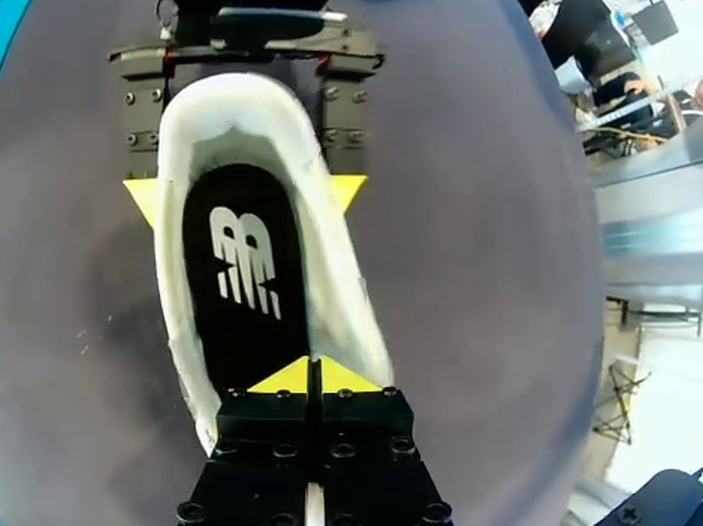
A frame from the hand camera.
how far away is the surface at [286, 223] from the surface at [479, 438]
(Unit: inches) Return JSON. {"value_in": 10.1}
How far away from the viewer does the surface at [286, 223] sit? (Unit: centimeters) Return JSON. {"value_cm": 15.7}
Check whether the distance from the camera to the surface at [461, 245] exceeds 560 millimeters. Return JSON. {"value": false}
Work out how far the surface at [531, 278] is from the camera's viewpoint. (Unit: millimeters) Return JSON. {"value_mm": 264}
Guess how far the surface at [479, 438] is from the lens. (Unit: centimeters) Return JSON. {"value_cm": 24.5}
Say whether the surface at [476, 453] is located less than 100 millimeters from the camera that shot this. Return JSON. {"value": false}
